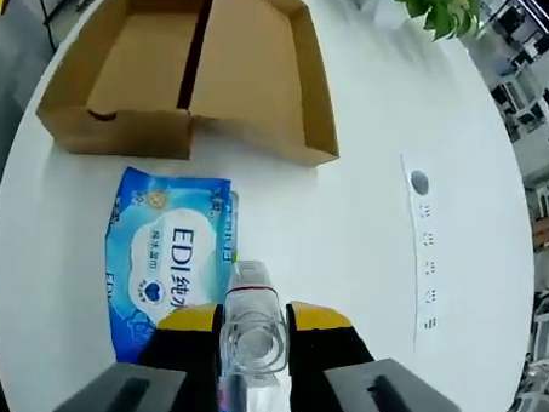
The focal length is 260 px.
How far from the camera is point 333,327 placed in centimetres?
8.5

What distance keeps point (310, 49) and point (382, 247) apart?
289 mm

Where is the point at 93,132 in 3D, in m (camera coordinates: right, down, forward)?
(-0.168, -0.067, 0.188)

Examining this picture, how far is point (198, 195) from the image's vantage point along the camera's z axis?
0.216 metres

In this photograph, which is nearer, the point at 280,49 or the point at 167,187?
the point at 167,187

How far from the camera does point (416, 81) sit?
433 mm

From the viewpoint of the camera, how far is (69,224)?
209 mm

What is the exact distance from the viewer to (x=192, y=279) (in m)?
0.201

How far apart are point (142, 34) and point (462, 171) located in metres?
0.615

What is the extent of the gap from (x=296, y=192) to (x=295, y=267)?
0.084m

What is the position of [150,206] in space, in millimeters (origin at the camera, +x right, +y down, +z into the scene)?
(-107, 1, 205)

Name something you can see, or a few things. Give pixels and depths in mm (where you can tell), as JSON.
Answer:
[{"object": "blue wipes pack", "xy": [166, 258], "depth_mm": 199}, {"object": "white table", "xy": [375, 198], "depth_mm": 316}, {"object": "clear bottle", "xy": [253, 325]}, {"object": "open shoe box", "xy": [193, 64]}]

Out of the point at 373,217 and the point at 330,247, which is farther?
the point at 373,217

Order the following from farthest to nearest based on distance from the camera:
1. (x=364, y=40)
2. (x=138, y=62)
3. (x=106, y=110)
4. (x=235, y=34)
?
(x=364, y=40)
(x=138, y=62)
(x=235, y=34)
(x=106, y=110)

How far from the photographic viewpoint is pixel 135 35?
11.26 inches

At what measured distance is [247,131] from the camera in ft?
0.681

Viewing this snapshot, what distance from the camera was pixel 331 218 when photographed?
0.956 feet

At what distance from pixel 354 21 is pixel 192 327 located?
0.619 meters
